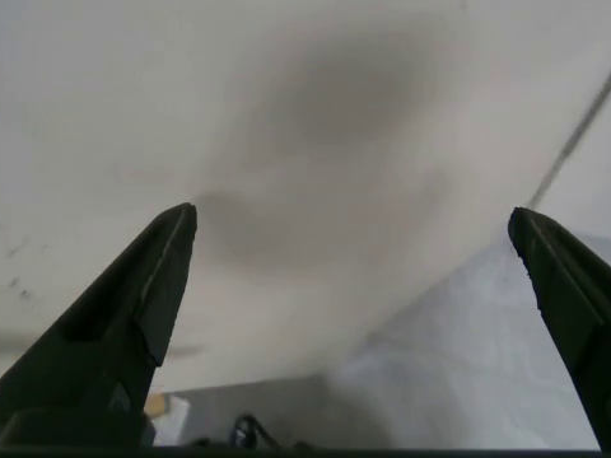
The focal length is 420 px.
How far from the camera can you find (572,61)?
283 millimetres

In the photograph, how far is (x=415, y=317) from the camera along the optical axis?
2.396 feet

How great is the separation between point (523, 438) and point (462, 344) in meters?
0.16

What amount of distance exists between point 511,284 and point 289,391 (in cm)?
43.1

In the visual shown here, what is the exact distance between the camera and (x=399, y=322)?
731 millimetres

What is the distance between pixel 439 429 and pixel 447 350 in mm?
124

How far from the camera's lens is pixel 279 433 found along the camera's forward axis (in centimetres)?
73.0

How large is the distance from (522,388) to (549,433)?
0.230 feet

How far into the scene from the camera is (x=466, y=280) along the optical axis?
0.73 metres

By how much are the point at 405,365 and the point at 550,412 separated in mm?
230

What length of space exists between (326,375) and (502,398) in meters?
0.29

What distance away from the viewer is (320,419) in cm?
71.8

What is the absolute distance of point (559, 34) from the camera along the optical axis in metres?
0.26

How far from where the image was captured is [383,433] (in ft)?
2.23

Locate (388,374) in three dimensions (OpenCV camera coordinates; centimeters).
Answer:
(14.3, 25.0, 71.0)

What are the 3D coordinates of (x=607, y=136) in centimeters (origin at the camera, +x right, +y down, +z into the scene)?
(25.6, -7.8, 34.1)

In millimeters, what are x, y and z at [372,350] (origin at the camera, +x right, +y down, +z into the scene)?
(117, 214, 728)

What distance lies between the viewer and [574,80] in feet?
0.98
